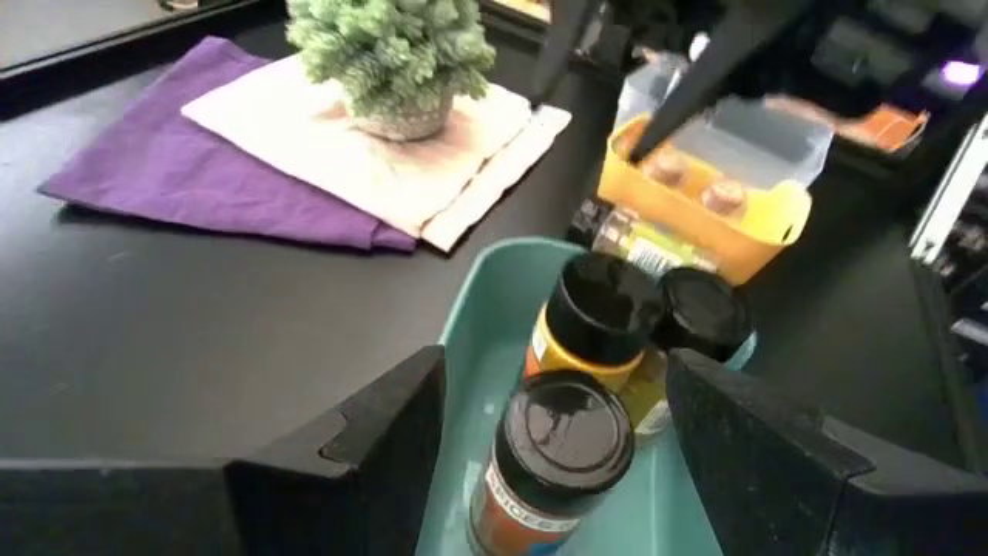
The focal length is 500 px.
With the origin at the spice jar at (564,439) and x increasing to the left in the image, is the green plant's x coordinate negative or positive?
positive
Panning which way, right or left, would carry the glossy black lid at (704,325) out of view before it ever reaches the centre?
left
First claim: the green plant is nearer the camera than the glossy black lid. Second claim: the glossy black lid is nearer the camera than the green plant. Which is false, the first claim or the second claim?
the first claim
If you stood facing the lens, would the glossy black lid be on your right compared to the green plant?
no
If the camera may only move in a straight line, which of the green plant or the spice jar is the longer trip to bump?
the green plant
